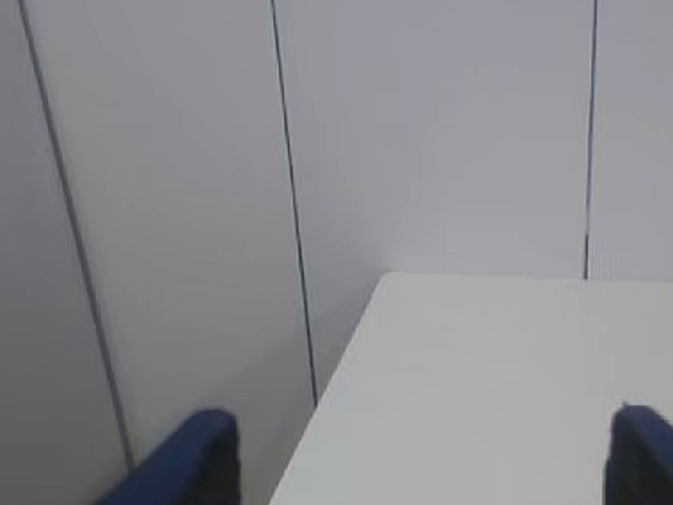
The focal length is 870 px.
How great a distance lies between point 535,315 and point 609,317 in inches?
3.60

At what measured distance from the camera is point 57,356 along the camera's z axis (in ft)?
4.184

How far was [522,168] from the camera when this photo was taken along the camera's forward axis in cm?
110.8

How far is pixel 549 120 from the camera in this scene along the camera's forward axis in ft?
3.516

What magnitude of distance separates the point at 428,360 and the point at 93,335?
0.580 metres

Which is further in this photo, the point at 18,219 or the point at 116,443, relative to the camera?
the point at 116,443

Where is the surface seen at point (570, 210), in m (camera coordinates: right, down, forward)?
(0.306, -0.054, 1.118)

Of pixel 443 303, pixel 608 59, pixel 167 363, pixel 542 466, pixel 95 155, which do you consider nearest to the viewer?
pixel 542 466

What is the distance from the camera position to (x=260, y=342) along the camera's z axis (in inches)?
52.01

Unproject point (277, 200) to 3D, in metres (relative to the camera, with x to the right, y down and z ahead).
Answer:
(-0.080, -0.072, 1.211)

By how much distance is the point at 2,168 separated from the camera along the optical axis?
1150mm

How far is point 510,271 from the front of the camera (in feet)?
3.863

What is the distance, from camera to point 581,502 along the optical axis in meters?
0.762

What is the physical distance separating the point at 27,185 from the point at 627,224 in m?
0.789

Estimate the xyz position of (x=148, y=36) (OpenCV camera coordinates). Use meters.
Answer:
(-0.242, -0.279, 1.152)

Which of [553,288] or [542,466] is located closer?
[542,466]

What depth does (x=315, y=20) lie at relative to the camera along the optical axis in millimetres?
1088

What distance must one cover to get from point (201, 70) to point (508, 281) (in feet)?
1.629

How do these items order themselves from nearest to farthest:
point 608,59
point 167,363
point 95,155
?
1. point 608,59
2. point 95,155
3. point 167,363

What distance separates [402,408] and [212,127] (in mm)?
483

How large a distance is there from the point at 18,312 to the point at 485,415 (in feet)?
2.138

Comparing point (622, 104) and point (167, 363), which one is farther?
point (167, 363)

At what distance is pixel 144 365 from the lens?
1.388 m
